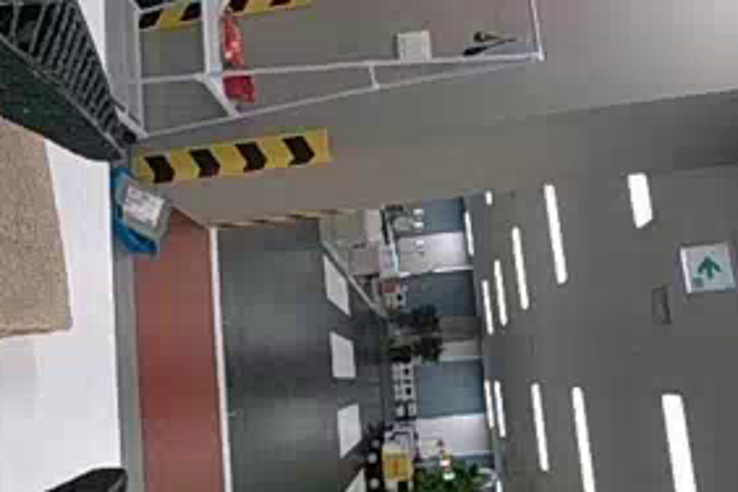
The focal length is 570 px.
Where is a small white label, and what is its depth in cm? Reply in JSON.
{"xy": [707, 257], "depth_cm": 281.9}
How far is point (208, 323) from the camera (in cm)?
296.7
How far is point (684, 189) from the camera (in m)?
3.34
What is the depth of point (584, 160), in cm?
253.1
